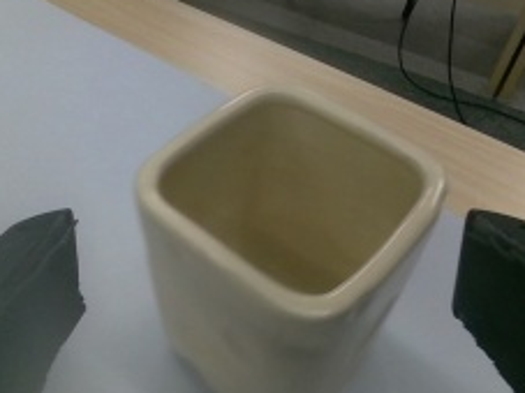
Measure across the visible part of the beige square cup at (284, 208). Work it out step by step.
Real span ≈ 11.6 cm
Endpoints: (191, 362), (343, 111)
Span in the image = √((343 − 191)² + (362 − 111)²) = 293 px
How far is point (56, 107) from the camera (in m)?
0.351
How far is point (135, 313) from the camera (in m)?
0.248
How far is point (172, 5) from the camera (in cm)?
48.1
